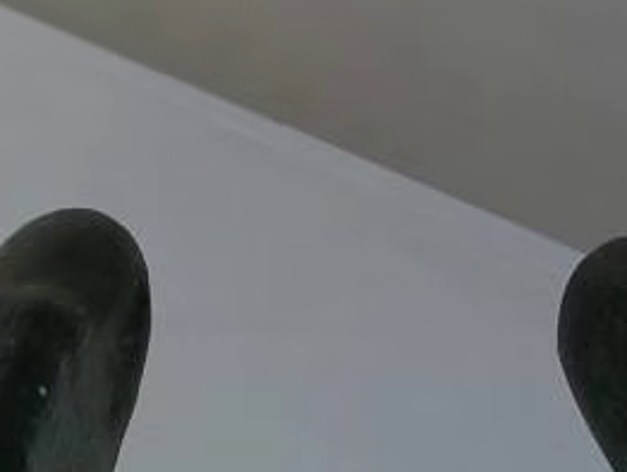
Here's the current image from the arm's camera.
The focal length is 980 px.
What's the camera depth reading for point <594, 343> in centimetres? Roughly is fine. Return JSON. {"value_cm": 10}
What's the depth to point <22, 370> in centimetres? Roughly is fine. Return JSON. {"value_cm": 7}
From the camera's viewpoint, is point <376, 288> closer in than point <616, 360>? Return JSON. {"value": false}
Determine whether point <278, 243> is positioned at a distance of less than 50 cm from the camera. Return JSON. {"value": true}
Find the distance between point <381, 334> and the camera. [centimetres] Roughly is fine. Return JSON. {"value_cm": 34}
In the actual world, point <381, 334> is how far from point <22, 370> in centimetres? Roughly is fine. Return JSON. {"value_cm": 28}
